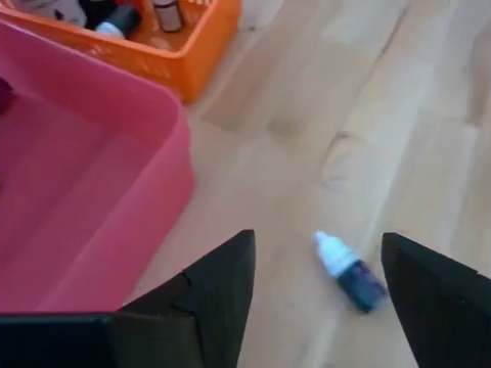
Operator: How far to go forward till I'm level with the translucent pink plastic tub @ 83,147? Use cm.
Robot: Around 11.3 cm to go.
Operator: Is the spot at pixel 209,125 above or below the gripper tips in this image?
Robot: The spot at pixel 209,125 appears above the gripper tips in the image.
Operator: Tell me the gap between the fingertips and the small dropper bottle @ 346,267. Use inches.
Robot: The gap is 2.8 in.
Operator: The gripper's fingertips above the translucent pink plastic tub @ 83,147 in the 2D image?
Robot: No.
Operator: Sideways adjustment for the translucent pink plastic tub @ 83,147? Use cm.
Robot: Should be 14.5 cm left.
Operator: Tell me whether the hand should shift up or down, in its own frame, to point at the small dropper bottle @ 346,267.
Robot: Move down.
